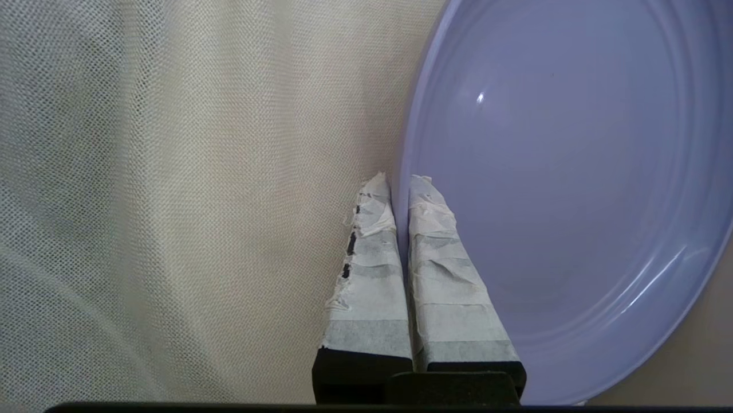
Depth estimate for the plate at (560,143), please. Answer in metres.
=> 0.170 metres
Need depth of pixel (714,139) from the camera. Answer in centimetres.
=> 18.1 centimetres
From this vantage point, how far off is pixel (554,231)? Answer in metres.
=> 0.182 metres
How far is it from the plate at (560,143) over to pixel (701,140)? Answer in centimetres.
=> 7.8 centimetres
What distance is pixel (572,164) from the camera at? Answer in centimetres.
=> 17.6 centimetres
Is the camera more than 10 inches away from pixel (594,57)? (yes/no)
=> No
